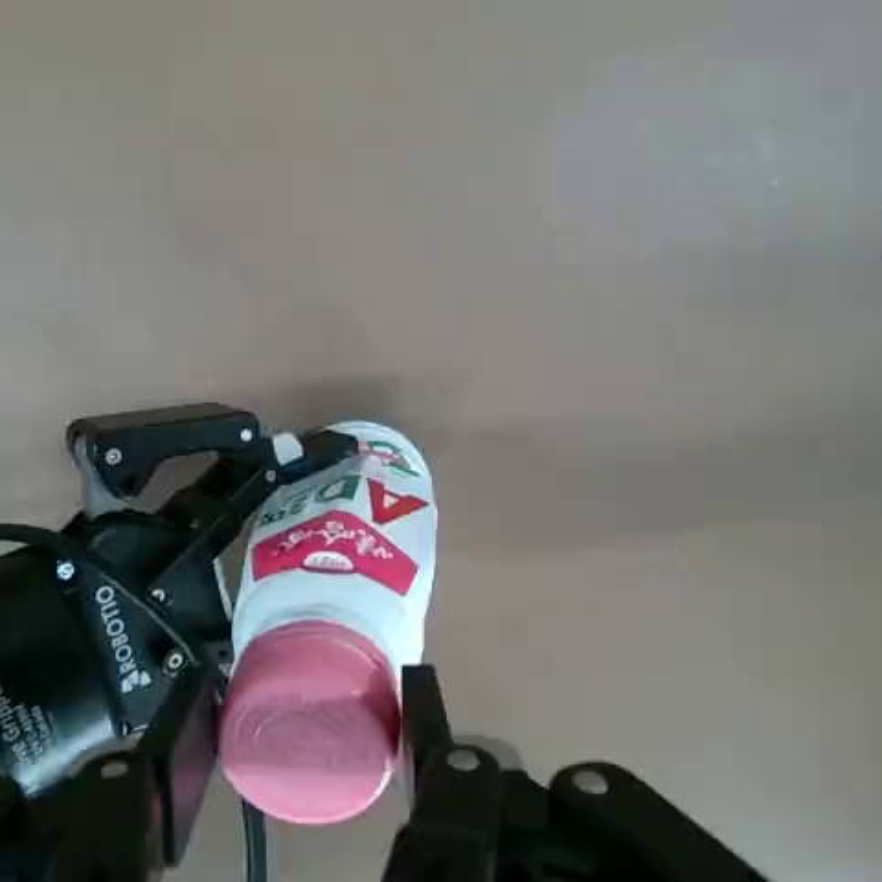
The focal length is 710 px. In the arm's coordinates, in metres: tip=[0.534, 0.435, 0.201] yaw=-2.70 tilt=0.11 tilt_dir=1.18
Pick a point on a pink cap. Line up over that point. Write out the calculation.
Pink cap: pixel (311, 726)
Spot straight below the gripper: (314, 693)
Gap right in the picture ≈ 0.000 m
Gap up in the picture ≈ -0.002 m
Picture right, in the arm's axes = (cos(yaw), sin(yaw)) = (cos(-2.70), sin(-2.70)) = (-0.904, -0.427)
Picture up, in the arm's axes = (-sin(yaw), cos(yaw)) = (0.427, -0.904)
Move = gap right * picture right + gap up * picture up = 0.000 * (-0.904, -0.427) + (-0.002) * (0.427, -0.904) = (-0.001, 0.002) m
New position = tip + move = (0.534, 0.435) + (-0.001, 0.002) = (0.533, 0.437) m
Distance to move = sqrt((-0.001)^2 + 0.002^2) = 0.002 m
Lined up before moving (within 0.02 m)? 0.002 < 0.02, so yes
